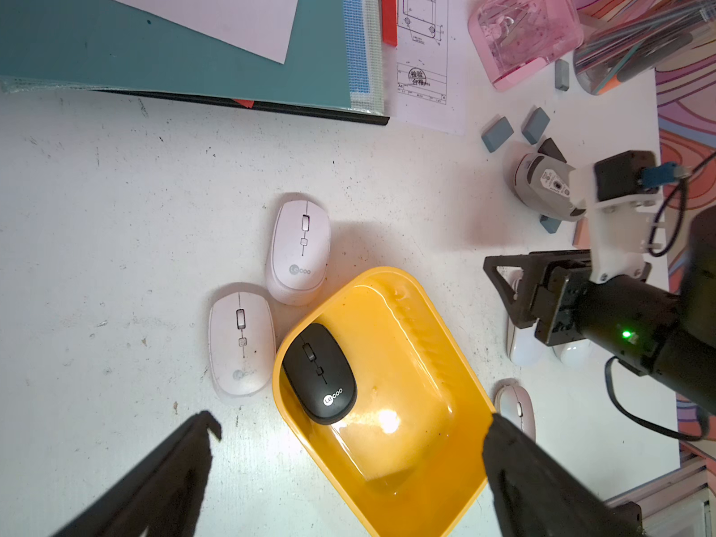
Which is more close to camera, the surface at (8, 104) or the grey mouse at (543, 186)?
A. the surface at (8, 104)
B. the grey mouse at (543, 186)
Answer:
A.
Compute the norm of the vector from the black mouse at (319, 372) to the grey mouse at (543, 186).
A. 35.6 cm
B. 20.5 cm
Answer:
A.
Please estimate how far the surface at (8, 104) lies from the surface at (555, 419).
A. 69.3 cm
B. 31.8 cm
C. 46.9 cm
Answer:
A.
i need the depth for the surface at (217, 401)
A. 28.5 cm
B. 58.1 cm
Answer:
A.
